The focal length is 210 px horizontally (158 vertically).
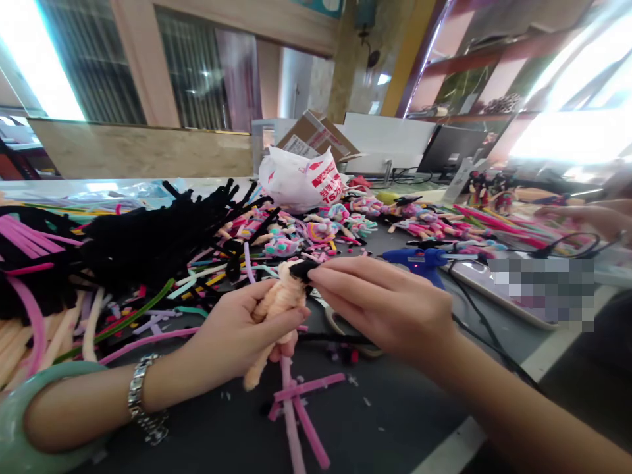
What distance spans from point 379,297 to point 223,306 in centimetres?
12.1

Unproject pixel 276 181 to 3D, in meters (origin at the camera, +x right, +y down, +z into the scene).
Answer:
(-0.089, -0.161, 0.447)

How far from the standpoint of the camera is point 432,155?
1.27 m

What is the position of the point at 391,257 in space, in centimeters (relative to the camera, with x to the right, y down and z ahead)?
(12.5, 4.6, 36.8)

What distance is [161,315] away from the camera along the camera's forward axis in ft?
0.72

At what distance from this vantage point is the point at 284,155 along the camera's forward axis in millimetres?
454

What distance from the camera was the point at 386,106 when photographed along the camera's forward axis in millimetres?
1949

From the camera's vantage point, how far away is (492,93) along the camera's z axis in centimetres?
141.0

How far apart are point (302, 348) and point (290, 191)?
392 millimetres

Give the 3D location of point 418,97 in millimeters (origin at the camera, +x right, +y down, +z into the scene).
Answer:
(806, -1494, 1781)

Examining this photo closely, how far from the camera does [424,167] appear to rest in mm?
1314

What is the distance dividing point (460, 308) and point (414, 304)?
27.1cm

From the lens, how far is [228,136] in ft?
6.75

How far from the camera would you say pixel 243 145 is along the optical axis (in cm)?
218.7

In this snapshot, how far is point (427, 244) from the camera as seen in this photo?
46.9 cm
